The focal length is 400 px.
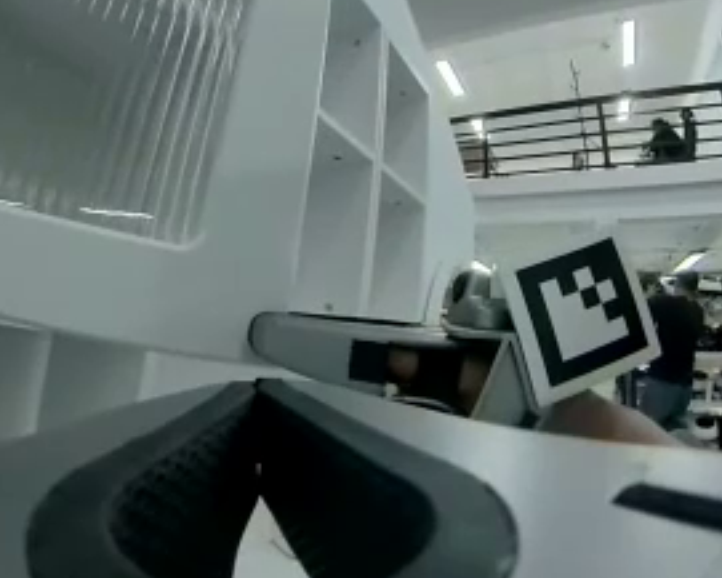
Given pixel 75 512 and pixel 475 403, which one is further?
pixel 475 403

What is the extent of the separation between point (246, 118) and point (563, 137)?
16.338 ft

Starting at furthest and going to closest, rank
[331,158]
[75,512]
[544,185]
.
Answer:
[544,185] > [331,158] > [75,512]

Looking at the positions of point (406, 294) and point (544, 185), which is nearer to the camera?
point (406, 294)

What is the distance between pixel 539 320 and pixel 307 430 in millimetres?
124

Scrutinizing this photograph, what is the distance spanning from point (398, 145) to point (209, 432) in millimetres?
998

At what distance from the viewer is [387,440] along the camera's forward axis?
8.7 centimetres

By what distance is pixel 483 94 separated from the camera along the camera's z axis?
18.055 ft

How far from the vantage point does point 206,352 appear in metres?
0.211

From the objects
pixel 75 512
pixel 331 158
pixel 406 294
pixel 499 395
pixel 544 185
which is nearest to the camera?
pixel 75 512

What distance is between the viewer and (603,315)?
0.598ft

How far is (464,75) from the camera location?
18.362 ft

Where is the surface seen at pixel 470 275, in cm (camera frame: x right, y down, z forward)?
(6.5, -0.7, 24.8)

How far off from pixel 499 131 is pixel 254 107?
5007 millimetres

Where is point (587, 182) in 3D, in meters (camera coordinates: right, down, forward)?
(2.252, -0.917, 3.822)

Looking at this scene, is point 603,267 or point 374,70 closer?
point 603,267

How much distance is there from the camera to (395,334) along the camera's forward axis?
20.5 centimetres

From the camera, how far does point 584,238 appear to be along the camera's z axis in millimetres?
186

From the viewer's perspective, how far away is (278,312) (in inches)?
8.83

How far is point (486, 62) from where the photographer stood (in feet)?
17.231

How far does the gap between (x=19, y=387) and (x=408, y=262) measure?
80.0 cm

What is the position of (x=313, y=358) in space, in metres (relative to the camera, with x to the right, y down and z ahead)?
(-0.023, 0.035, 0.206)

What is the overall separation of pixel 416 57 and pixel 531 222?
2.883 meters
